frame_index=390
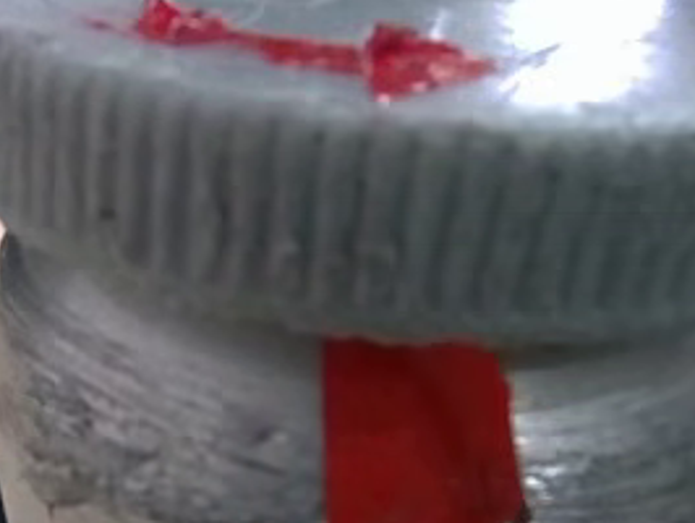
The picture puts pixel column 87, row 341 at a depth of 0.054 m.
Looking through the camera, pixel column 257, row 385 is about 0.053 m away.
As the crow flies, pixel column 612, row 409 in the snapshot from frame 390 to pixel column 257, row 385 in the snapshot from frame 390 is 0.019 m.
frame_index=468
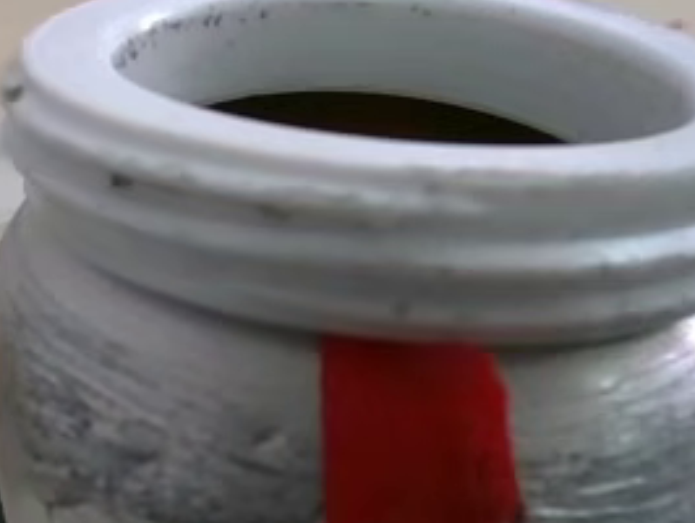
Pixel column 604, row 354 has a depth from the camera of 0.057 m.
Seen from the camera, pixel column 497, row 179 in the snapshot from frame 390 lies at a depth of 0.053 m.
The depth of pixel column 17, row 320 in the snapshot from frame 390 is 0.057 m.
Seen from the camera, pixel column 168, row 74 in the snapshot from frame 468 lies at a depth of 0.066 m.
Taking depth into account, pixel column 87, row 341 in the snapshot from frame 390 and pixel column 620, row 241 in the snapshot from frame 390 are 0.028 m apart.
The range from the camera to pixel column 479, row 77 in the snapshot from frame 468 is 0.072 m.
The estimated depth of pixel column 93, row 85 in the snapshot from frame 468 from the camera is 0.057 m.
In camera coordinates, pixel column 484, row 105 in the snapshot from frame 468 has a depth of 0.072 m.
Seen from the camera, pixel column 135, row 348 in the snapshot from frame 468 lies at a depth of 0.054 m.
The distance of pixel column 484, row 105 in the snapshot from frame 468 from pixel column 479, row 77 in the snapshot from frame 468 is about 0.002 m.
